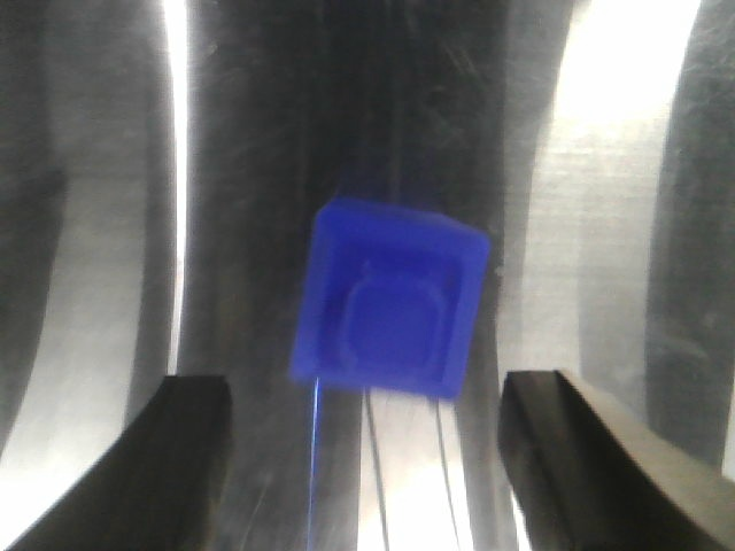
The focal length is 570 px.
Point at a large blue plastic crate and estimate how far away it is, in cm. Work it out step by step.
Location: (394, 286)
Opposite edges: (306, 286), (476, 314)
Apparent span = sqrt((476 - 306)^2 + (314 - 286)^2) = 172 px
Actual span: about 4.9 cm
Depth = focal length * actual span / apparent span = 570 * 4.9 / 172 = 16.2 cm
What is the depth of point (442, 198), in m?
0.21
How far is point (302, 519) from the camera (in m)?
0.23
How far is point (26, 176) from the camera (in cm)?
20.7
